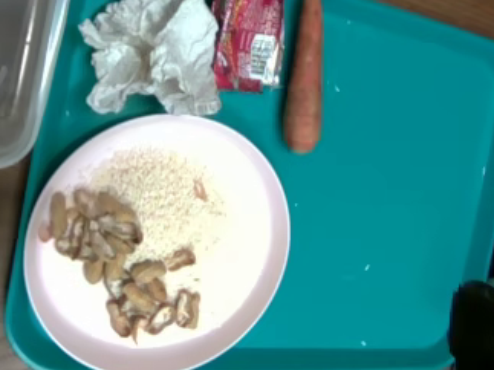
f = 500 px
Question: Could you estimate how far the plate at [178, 350] is from the camera?
Answer: Approx. 36.3 centimeters

Question: am i left of the plate at [178, 350]
Yes or no?
Answer: No

